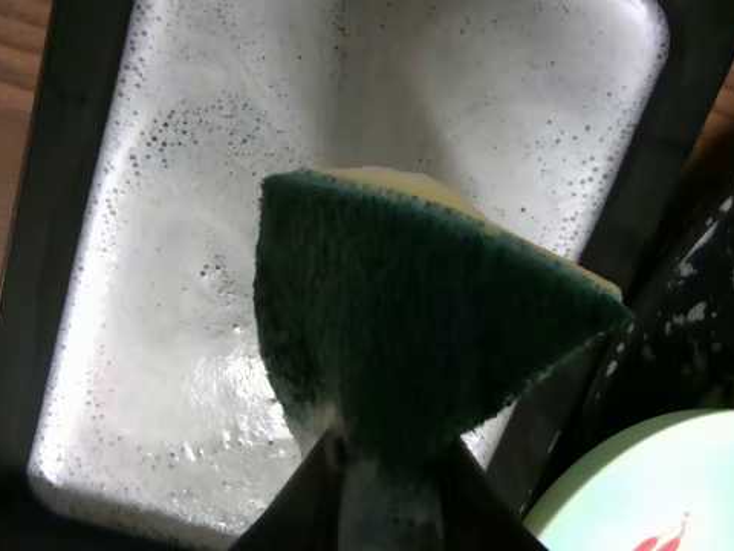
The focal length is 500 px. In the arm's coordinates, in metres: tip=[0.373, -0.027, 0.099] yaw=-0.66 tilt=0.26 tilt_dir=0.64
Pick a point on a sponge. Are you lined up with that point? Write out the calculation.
Sponge: at (418, 306)
Spot straight below the gripper: (386, 453)
Gap right in the picture ~ 0.005 m
Gap up in the picture ~ 0.031 m
Picture right, in the arm's axes = (cos(yaw), sin(yaw)) = (cos(-0.66), sin(-0.66)) = (0.790, -0.613)
Picture up, in the arm's axes = (-sin(yaw), cos(yaw)) = (0.613, 0.790)
Move = gap right * picture right + gap up * picture up = 0.005 * (0.790, -0.613) + 0.031 * (0.613, 0.790) = (0.023, 0.021) m
Goal = tip + move = (0.373, -0.027) + (0.023, 0.021) = (0.396, -0.006) m
Distance to move = sqrt(0.023**2 + 0.021**2) = 0.031 m
Lined up (within 0.02 m)? 0.031 >= 0.02, so no
